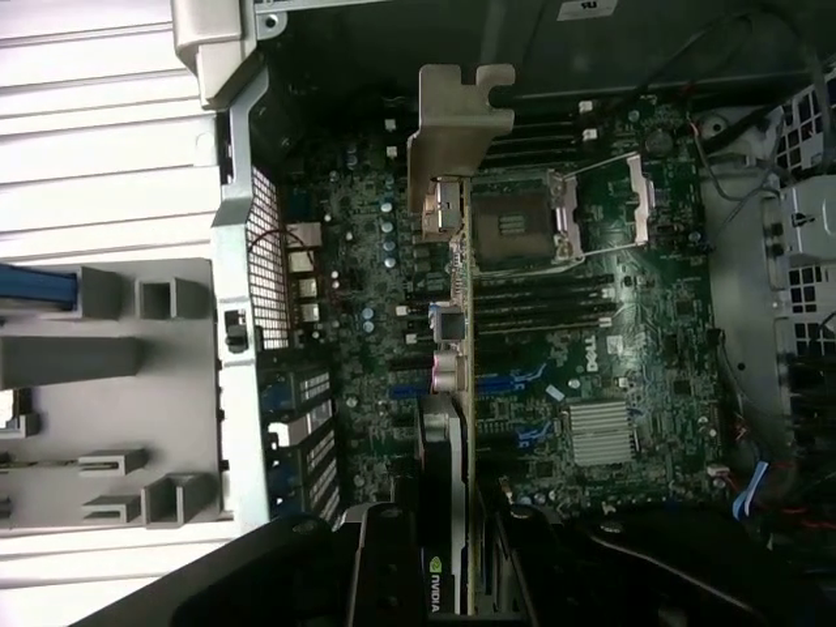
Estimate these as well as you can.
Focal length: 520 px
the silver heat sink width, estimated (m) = 0.044
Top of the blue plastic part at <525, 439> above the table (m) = 0.023
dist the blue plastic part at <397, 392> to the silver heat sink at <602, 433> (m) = 0.152
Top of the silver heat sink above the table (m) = 0.020
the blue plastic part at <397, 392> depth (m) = 0.379
